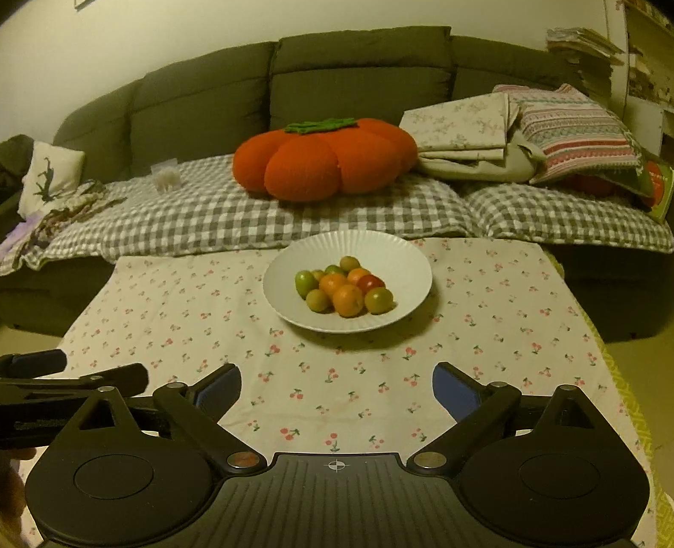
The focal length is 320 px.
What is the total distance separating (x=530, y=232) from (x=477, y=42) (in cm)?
79.2

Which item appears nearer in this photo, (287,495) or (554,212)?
(287,495)

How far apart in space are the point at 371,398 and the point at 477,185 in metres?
0.553

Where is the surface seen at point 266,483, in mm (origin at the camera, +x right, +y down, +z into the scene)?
(-13, 38, 49)

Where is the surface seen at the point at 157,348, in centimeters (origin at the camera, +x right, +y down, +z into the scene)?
(-23.8, 9.6, 36.7)

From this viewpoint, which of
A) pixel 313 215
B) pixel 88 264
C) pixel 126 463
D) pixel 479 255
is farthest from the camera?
pixel 88 264

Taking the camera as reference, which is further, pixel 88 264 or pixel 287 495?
pixel 88 264

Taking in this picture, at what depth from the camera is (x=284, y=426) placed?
27.2 centimetres

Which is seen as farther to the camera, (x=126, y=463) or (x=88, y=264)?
(x=88, y=264)

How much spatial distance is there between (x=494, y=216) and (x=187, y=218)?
57.2 cm

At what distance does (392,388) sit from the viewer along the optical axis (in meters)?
0.296

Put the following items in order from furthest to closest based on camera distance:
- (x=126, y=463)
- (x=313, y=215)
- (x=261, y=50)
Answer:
1. (x=261, y=50)
2. (x=313, y=215)
3. (x=126, y=463)

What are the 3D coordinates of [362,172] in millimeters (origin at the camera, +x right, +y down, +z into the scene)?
(42, -166, 504)

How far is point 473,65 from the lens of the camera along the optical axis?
2.648 ft

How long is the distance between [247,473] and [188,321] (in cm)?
40.3

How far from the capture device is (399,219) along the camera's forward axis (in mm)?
521

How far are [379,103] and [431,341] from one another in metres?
0.802

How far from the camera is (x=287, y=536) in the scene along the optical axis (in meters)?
0.036

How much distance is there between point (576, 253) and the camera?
0.504m

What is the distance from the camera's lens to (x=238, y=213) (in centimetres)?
55.2

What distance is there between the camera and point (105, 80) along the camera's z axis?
1014mm

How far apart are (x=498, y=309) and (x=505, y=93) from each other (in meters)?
0.573

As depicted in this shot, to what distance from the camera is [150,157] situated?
3.261 feet
